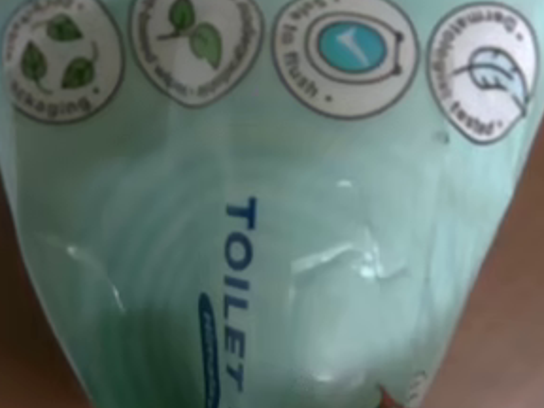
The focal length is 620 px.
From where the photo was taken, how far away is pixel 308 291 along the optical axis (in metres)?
0.073

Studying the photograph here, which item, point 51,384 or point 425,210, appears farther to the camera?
point 51,384

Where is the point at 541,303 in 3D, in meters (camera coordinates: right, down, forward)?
(0.061, 0.023, 0.143)

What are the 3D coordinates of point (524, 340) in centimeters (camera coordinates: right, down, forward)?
(5.8, 3.2, 14.2)

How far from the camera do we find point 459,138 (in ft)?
0.279

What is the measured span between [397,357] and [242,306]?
2.0cm

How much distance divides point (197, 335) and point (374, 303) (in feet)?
0.073

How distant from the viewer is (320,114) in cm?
8.0

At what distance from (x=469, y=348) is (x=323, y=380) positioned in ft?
0.277

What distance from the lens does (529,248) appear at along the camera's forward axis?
0.144m

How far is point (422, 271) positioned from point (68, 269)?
47 millimetres

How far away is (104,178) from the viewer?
0.082 m

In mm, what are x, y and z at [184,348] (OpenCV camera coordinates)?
(-11, 17, 72)

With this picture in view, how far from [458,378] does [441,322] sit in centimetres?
7.1

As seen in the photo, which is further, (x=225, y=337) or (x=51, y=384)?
(x=51, y=384)

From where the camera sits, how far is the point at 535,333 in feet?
0.467

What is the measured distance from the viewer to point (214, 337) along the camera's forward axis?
0.234 feet

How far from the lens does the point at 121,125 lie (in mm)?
83

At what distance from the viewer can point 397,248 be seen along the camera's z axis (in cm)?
7.9
